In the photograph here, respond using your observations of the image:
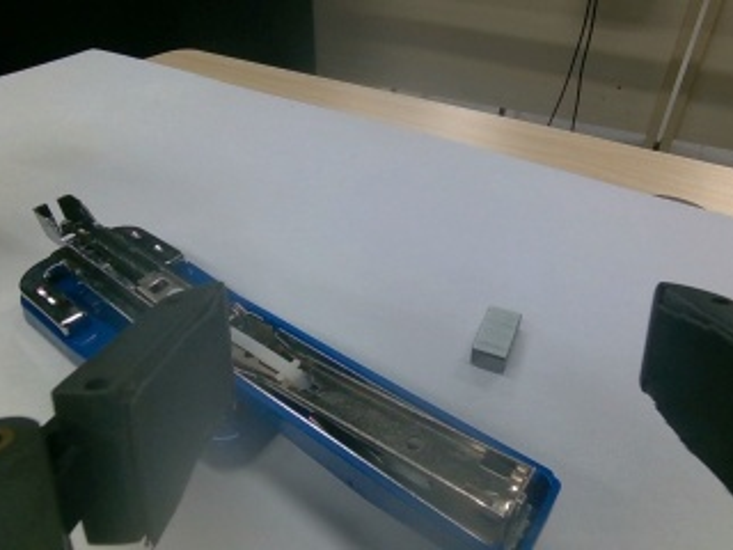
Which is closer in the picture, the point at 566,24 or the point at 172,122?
the point at 172,122

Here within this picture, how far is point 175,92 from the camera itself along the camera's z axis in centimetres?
40.8

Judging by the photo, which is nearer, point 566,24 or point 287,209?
point 287,209

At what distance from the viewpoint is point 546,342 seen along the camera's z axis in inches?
7.27

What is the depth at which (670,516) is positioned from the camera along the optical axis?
134mm

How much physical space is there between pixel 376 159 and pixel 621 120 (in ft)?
3.94

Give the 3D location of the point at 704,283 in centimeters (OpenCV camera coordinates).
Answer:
(14.3, 0.3, 20.3)

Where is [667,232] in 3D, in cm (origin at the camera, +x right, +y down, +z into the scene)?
(14.5, -2.0, 23.1)

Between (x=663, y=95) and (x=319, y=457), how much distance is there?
1.37 metres

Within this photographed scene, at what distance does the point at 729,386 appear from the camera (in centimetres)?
7.0

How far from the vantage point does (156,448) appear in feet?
0.22

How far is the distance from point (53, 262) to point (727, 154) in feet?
4.67

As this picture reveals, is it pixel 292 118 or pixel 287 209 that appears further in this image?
pixel 292 118

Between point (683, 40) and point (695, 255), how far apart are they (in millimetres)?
1172

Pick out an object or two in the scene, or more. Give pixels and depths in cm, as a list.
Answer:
- stapler (365, 413): 12.6 cm

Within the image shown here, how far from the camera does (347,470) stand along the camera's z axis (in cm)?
12.1

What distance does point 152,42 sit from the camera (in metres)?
0.89

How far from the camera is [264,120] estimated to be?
357 mm
